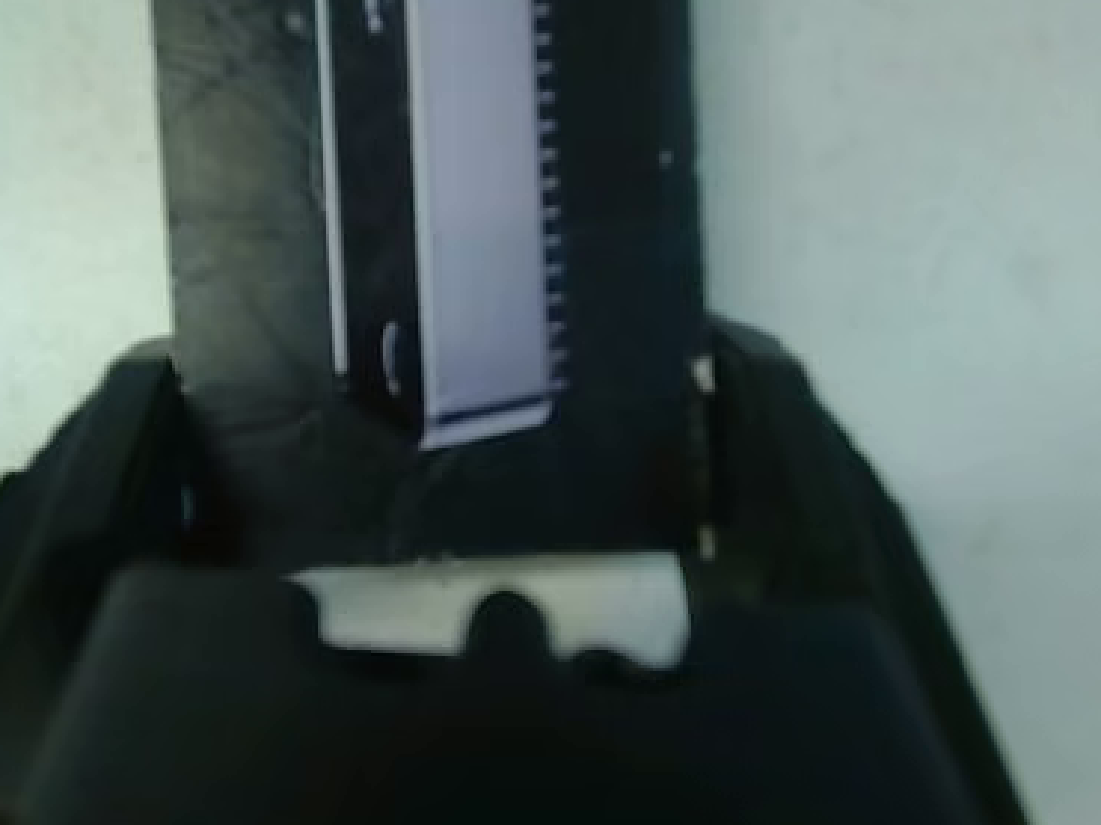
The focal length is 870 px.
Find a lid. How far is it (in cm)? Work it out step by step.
Location: (464, 69)
Endpoints: (161, 148), (694, 116)
Apparent size = √((694 − 161)² + (148 − 116)²) = 534 px
Physical size ≈ 5.8 cm
Depth = focal length × physical size ÷ apparent size = 870 × 5.8 ÷ 534 = 9.4 cm
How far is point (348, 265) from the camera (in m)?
0.095
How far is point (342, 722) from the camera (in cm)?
5.0
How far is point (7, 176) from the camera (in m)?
0.116
